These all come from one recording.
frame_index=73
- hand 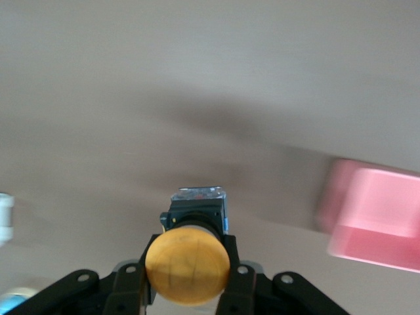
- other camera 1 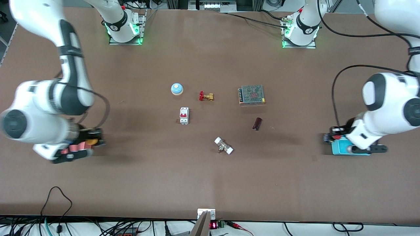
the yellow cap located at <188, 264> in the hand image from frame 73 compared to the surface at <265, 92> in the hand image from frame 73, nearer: The yellow cap located at <188, 264> in the hand image from frame 73
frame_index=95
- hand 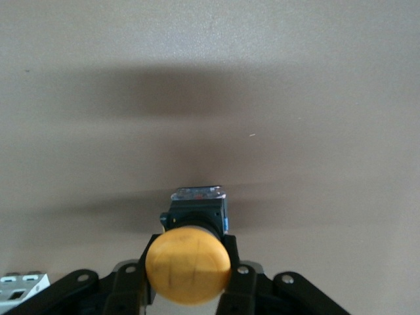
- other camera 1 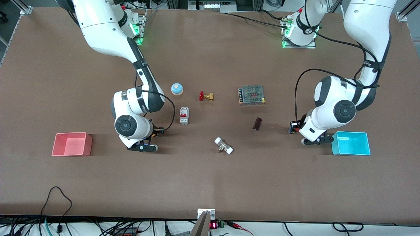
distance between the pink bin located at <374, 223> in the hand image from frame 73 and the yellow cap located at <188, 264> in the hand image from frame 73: 341 mm
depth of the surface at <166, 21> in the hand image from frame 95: 150 mm
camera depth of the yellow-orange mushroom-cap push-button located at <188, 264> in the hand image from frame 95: 115 mm
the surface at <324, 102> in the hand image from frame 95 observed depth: 169 mm
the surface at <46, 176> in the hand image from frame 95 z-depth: 177 mm
